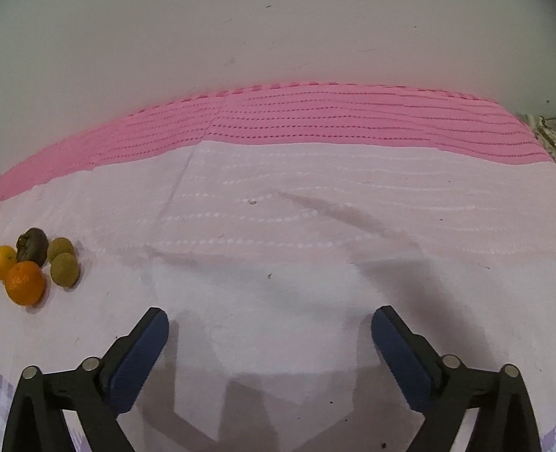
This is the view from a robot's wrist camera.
> Point 196,323 and point 366,100: which of them is farther from the lens?
A) point 196,323 B) point 366,100
B) point 366,100
> Estimate the true distance between point 224,409 and point 348,214.
A) 77 millimeters B) 134 millimeters C) 233 millimeters
B) 134 millimeters
> Hey, which is nearer the camera, point 246,78 or point 224,409?
A) point 246,78 B) point 224,409
B) point 224,409
> is point 389,239 further away than 360 millimeters from cam
A) Yes B) No
B) No
> what depth is point 348,214 at
A) 102 millimeters B) 257 millimeters C) 162 millimeters
C) 162 millimeters
> Please report the distance between the lens and point 285,265.
A) 99 millimeters B) 140 millimeters C) 49 millimeters D) 70 millimeters
B) 140 millimeters
> So how far is point 246,78 from point 285,265?
A) 49 millimeters B) 89 millimeters C) 164 millimeters D) 301 millimeters
D) 301 millimeters
